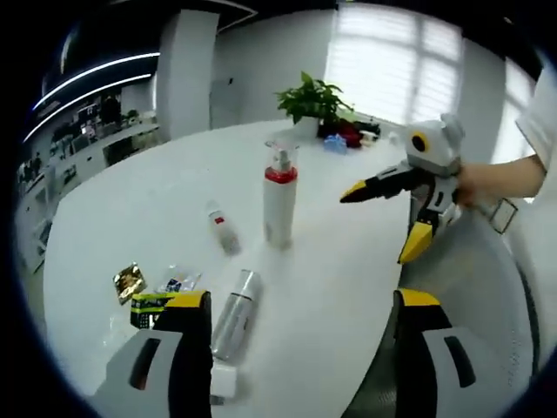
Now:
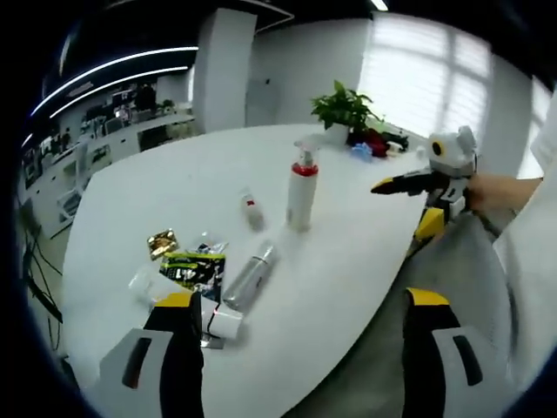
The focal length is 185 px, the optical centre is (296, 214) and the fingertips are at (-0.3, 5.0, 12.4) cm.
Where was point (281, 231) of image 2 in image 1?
[260, 250]
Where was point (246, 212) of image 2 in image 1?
[217, 232]
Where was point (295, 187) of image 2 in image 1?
[271, 196]
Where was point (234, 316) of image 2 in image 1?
[228, 368]
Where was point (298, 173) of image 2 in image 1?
[274, 181]
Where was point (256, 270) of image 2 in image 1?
[238, 310]
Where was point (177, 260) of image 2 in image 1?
[147, 303]
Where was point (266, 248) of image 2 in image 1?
[246, 279]
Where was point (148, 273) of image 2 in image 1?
[119, 324]
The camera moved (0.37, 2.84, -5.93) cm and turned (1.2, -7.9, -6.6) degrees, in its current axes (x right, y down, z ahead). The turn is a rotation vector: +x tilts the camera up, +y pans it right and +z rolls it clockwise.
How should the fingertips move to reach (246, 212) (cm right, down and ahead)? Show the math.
Same point in image 1: (217, 232)
Lens distortion: too large to triangulate
Estimated depth ≈ 35.9 cm
Right of the camera ≈ -10.0 cm
Down from the camera ≈ -0.5 cm
Offset = (right, down, depth) - fingertips = (-10.0, -0.5, 35.9) - (-0.3, 5.0, 12.4) = (-9.7, -5.5, 23.5) cm
Is that point where the fingertips would close? no
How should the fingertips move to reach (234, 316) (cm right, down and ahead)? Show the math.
Same point in image 1: (228, 368)
Lens distortion: too large to triangulate
Estimated depth ≈ 18.7 cm
Right of the camera ≈ -7.4 cm
Down from the camera ≈ 12.2 cm
Offset = (right, down, depth) - fingertips = (-7.4, 12.2, 18.7) - (-0.3, 5.0, 12.4) = (-7.1, 7.2, 6.3) cm
Is that point where the fingertips would close? no
